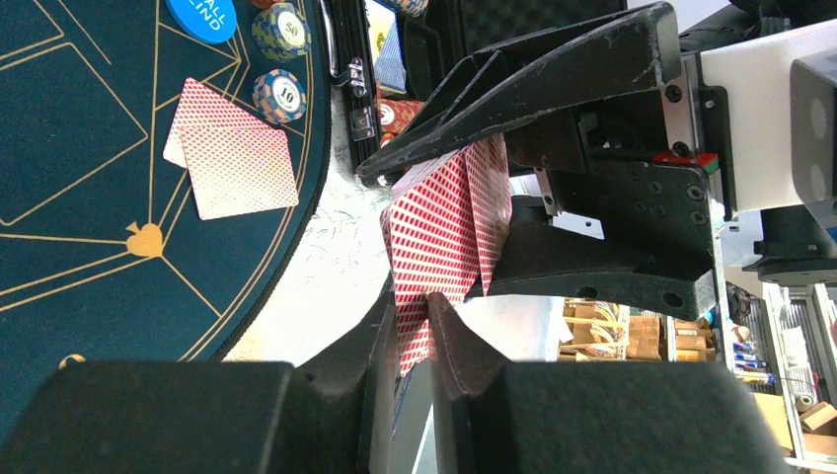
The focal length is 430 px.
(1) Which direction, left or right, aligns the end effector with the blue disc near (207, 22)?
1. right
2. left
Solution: 2
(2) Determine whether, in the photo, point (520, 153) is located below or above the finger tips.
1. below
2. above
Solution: 2
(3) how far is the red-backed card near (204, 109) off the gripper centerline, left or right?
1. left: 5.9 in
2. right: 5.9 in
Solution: 1
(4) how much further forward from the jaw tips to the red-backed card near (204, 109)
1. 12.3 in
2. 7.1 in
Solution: 2
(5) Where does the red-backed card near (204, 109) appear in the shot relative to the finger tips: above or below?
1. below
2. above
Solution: 2
